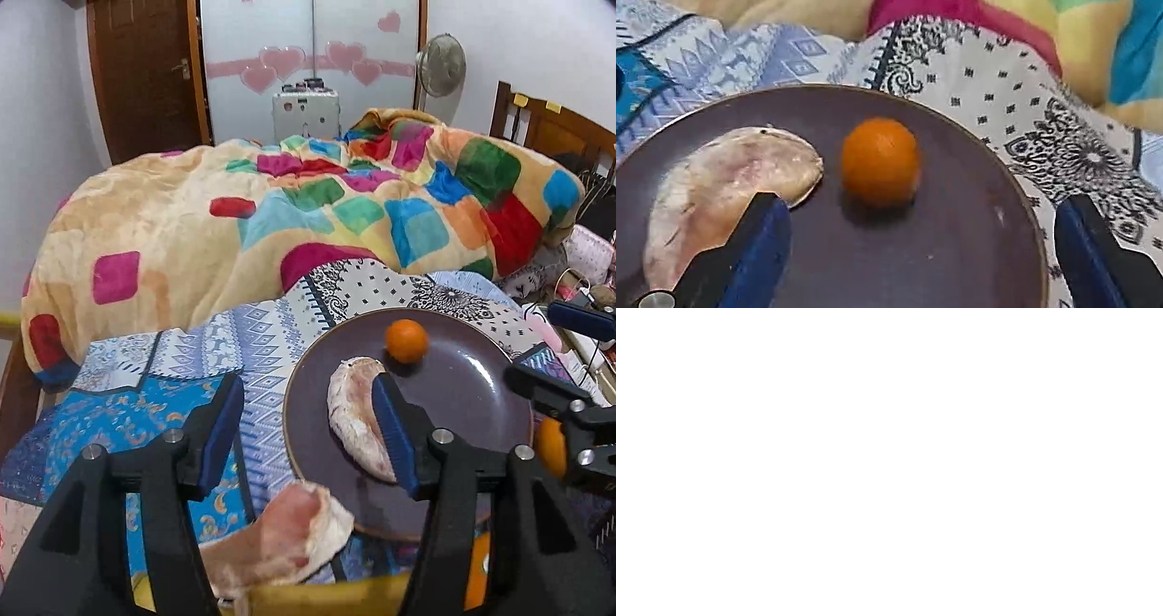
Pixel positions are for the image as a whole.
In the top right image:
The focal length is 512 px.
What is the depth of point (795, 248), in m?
0.201
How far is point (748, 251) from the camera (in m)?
0.091
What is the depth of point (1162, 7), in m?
0.415
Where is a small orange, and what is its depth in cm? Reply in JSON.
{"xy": [881, 158], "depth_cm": 20.6}
